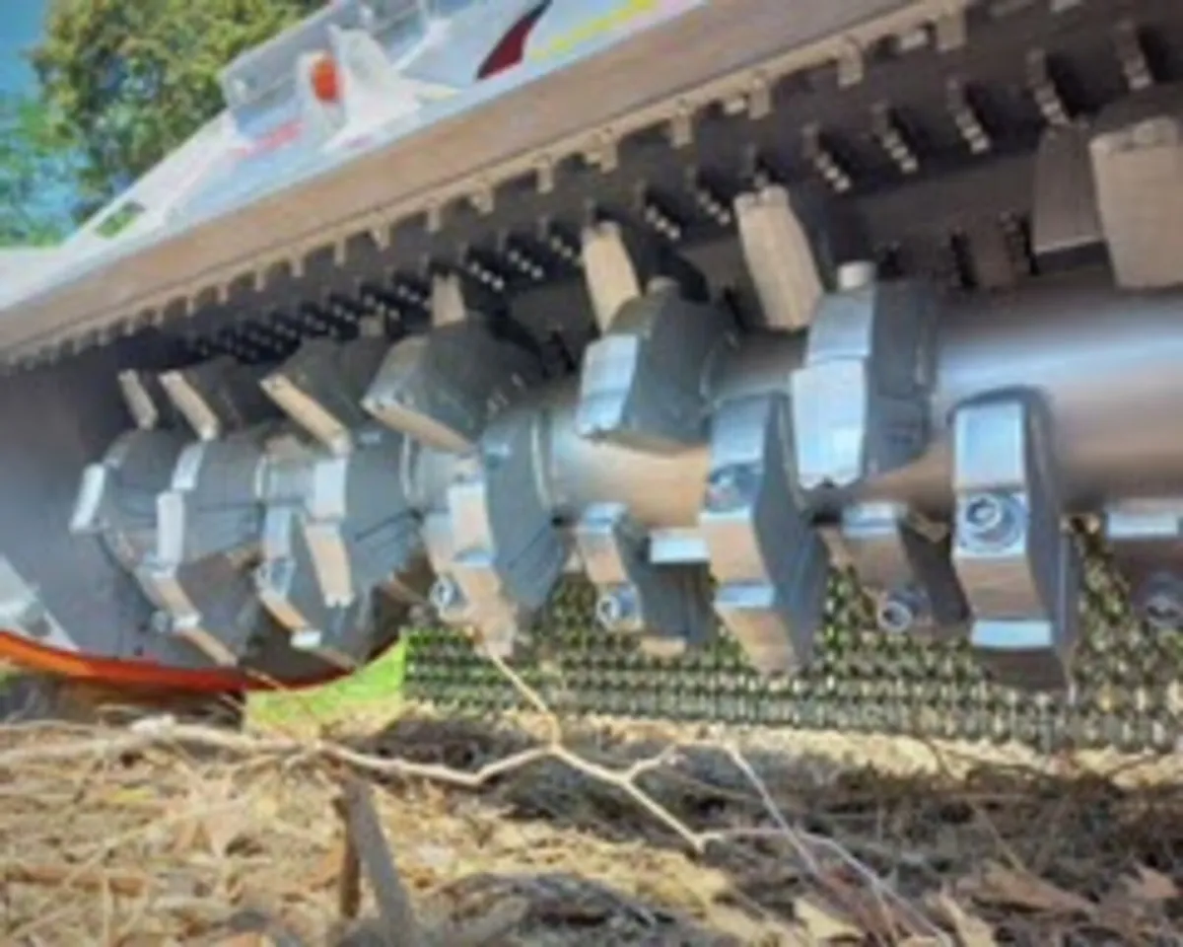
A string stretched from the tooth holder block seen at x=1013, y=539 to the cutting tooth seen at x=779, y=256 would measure 0.3 m.
